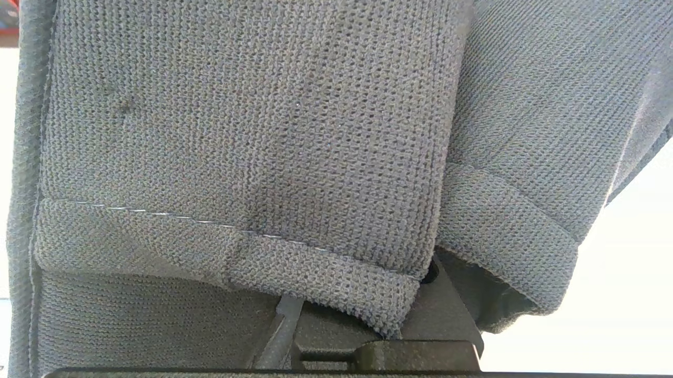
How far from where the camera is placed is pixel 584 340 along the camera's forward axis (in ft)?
2.043

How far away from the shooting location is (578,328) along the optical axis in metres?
0.626

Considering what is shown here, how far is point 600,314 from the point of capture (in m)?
0.632

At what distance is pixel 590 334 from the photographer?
625 millimetres
